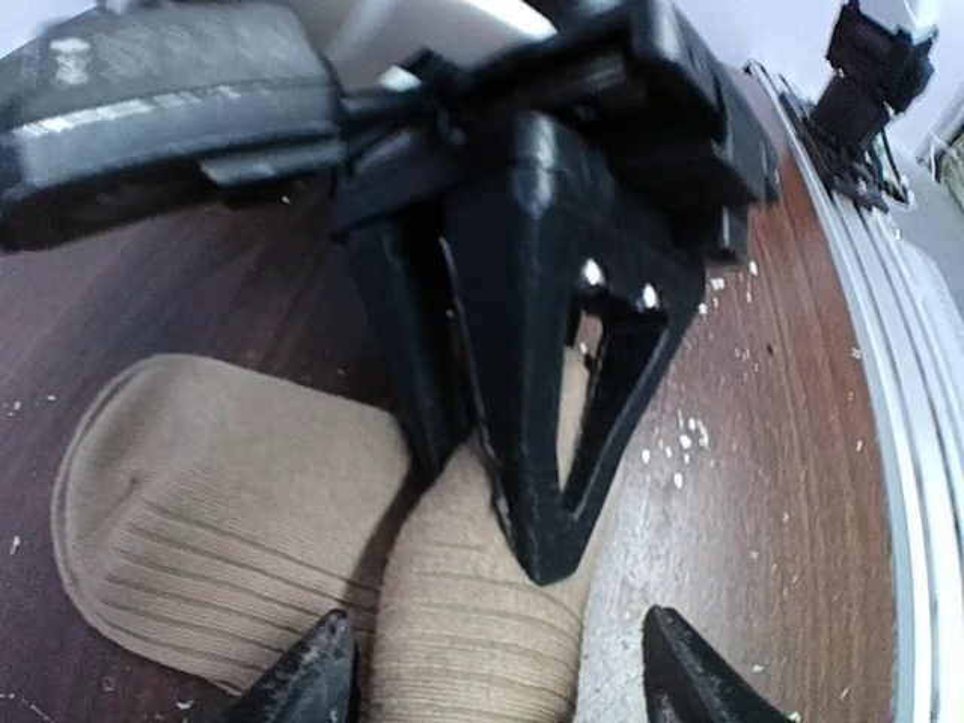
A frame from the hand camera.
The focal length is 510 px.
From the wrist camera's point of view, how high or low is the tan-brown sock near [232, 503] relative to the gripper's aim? 12 mm up.
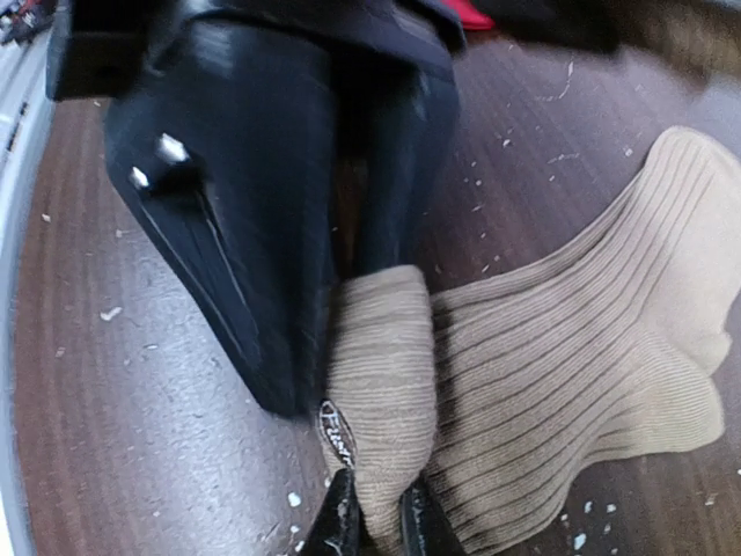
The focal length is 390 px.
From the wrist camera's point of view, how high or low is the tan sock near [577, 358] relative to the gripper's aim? 16 mm up.
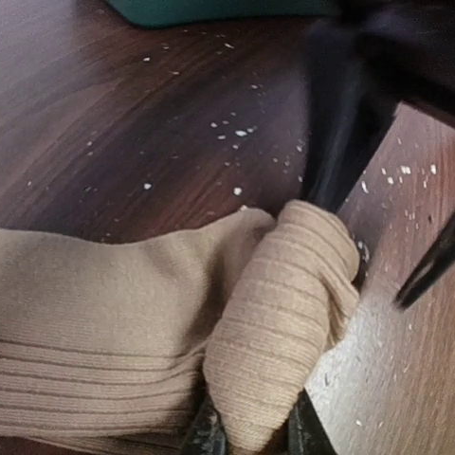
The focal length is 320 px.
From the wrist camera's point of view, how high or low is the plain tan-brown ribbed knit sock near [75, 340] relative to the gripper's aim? 17 mm up.
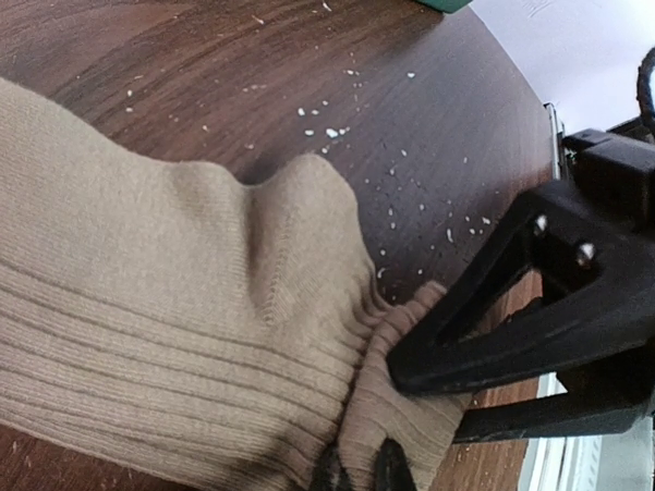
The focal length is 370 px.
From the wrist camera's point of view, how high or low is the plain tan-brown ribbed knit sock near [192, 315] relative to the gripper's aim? 44 mm up.
